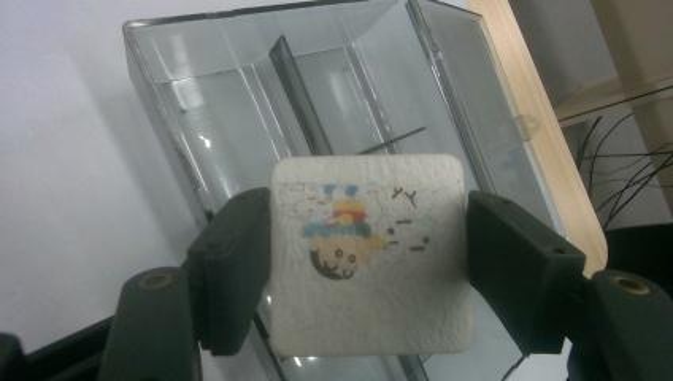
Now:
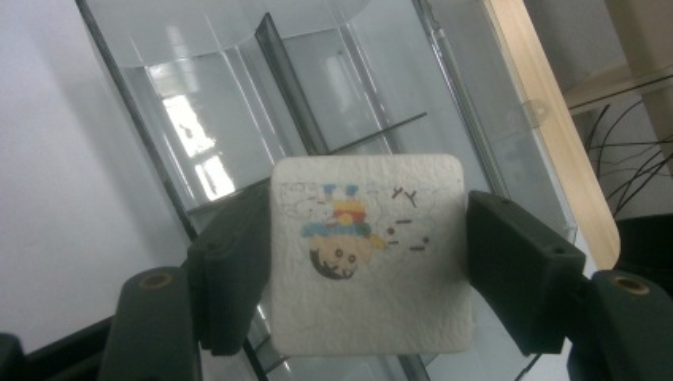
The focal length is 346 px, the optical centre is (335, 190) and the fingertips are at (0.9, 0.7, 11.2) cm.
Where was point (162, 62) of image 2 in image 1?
[187, 78]
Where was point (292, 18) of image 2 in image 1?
[304, 39]
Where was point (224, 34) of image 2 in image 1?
[241, 53]
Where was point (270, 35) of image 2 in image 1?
[283, 54]
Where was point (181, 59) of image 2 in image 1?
[201, 75]
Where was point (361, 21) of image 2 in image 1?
[365, 40]
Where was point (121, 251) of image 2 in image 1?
[145, 251]
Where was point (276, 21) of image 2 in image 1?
[290, 42]
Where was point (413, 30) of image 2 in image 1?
[413, 50]
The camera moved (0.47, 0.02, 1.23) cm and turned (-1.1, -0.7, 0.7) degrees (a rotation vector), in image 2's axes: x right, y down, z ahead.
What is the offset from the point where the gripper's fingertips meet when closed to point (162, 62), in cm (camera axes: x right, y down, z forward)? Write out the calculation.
Same point in image 1: (187, 78)
Lens distortion: small
Corrected for the turn = (187, 78) rotated by (1.1, 0.7, -0.7) degrees = (190, 73)
Parallax in x = 190 - 162 = 28 px
Pixels from centre = 190 - 335 = -145 px
Depth = (focal length × move right - pixels from centre × move ahead) / parallax = (346 × 0.47 - (-145) × 1.23) / 28 = (162.62 - (-178.35)) / 28 = 340.97 / 28 = 12.2 cm
Right of the camera = (x - centre x) × depth / focal length = (162 - 335) × 12.2 / 346 = -6.1 cm
Down from the camera = (y - centre y) × depth / focal length = (62 - 190) × 12.2 / 346 = -4.5 cm
From the fingertips = (right, down, depth) - fingertips = (-6.1, -4.5, 12.2) - (0.9, 0.7, 11.2) = (-7.0, -5.2, 1.0) cm
Between the fingers? no
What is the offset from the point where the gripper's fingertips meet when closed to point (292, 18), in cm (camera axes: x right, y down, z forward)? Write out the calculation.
Same point in image 1: (304, 39)
Lens distortion: small
Corrected for the turn = (304, 39) rotated by (1.1, 0.7, -0.7) degrees = (306, 32)
Parallax in x = 306 - 292 = 14 px
Pixels from centre = 306 - 335 = -29 px
Depth = (focal length × move right - pixels from centre × move ahead) / parallax = (346 × 0.47 - (-29) × 1.23) / 14 = (162.62 - (-35.67)) / 14 = 198.29 / 14 = 14.2 cm
Right of the camera = (x - centre x) × depth / focal length = (292 - 335) × 14.2 / 346 = -1.8 cm
Down from the camera = (y - centre y) × depth / focal length = (18 - 190) × 14.2 / 346 = -7.1 cm
From the fingertips = (right, down, depth) - fingertips = (-1.8, -7.1, 14.2) - (0.9, 0.7, 11.2) = (-2.7, -7.8, 3.0) cm
Between the fingers? no
